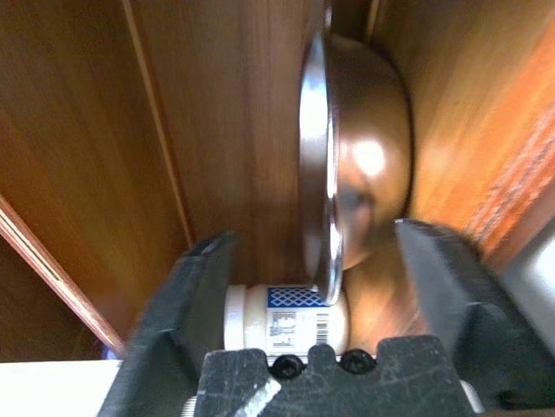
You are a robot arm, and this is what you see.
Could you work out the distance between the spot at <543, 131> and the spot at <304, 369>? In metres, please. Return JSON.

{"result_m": 0.068}

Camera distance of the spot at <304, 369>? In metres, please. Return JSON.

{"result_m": 0.061}

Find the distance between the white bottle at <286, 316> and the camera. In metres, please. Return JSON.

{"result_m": 0.267}

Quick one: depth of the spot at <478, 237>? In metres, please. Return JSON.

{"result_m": 0.090}

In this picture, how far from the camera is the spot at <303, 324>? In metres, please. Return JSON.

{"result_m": 0.264}

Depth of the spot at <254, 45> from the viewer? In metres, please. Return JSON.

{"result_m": 0.237}

